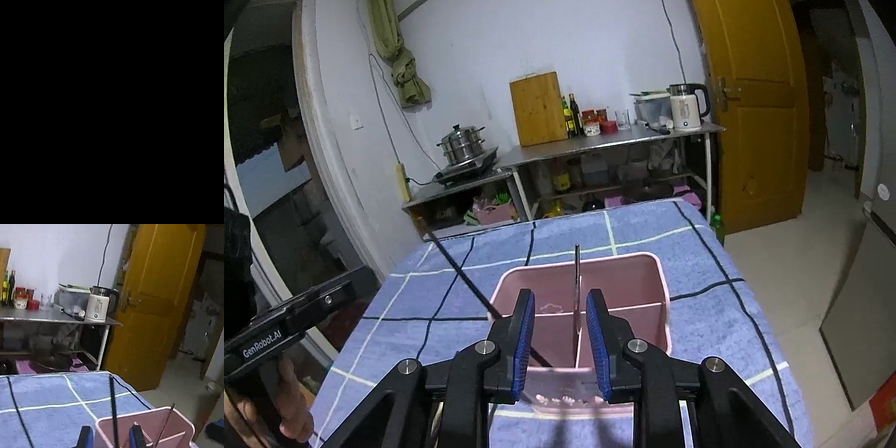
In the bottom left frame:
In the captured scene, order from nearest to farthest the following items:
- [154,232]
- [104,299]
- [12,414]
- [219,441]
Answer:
[219,441], [12,414], [104,299], [154,232]

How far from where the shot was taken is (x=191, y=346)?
378.3 centimetres

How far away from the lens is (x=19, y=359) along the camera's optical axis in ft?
4.80

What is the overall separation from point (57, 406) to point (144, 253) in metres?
1.41

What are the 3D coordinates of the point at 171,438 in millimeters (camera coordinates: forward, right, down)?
(267, 89, 147)

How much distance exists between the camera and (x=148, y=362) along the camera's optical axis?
78.94 inches

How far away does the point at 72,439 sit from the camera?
1.203 ft

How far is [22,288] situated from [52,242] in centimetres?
42.9

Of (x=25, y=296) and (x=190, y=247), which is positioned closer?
(x=25, y=296)

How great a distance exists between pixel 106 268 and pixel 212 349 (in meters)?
2.09

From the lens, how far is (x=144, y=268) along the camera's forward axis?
1.59 meters

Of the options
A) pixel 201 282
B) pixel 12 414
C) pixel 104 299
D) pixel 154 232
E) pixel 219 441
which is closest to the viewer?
pixel 219 441

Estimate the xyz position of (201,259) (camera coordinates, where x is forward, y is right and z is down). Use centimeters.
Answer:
(321.2, 154.1, -141.5)

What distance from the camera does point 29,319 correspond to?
1.14 meters

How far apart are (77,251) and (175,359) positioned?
2649 mm

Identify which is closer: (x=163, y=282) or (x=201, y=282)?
(x=163, y=282)

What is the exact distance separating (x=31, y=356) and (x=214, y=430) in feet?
4.84

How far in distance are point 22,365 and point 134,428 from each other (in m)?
1.46

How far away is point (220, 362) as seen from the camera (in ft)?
9.15

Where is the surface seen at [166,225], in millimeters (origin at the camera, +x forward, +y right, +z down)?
(1542, 448, -964)

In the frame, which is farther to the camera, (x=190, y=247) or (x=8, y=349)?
(x=190, y=247)

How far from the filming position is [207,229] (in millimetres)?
2963

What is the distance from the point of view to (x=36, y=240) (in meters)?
1.41
